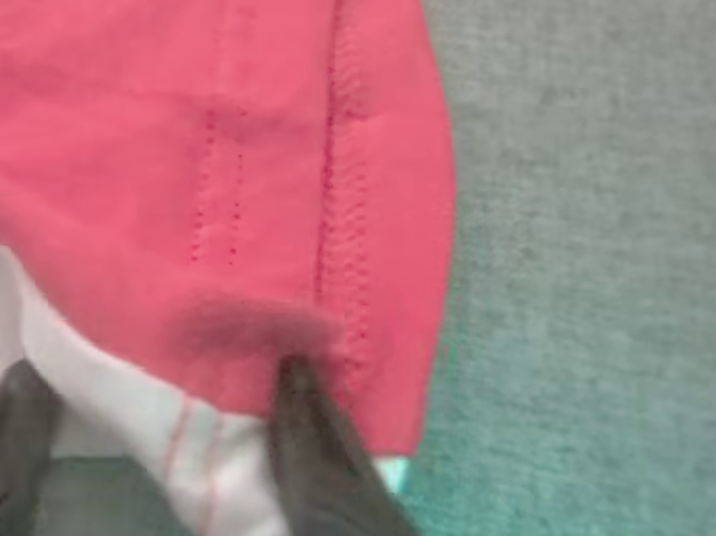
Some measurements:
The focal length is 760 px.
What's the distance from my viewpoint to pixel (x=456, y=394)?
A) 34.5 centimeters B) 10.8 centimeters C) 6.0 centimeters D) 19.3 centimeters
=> B
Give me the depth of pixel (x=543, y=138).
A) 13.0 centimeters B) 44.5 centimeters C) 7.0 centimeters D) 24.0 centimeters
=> A
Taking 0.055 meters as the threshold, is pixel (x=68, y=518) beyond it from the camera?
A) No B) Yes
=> B
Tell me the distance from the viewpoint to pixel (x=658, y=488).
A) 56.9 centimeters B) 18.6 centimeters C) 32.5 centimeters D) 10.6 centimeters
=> D
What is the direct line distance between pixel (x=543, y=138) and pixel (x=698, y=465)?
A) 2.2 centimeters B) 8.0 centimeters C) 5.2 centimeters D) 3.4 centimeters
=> C
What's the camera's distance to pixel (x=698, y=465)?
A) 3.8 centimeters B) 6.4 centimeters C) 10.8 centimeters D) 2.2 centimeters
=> C
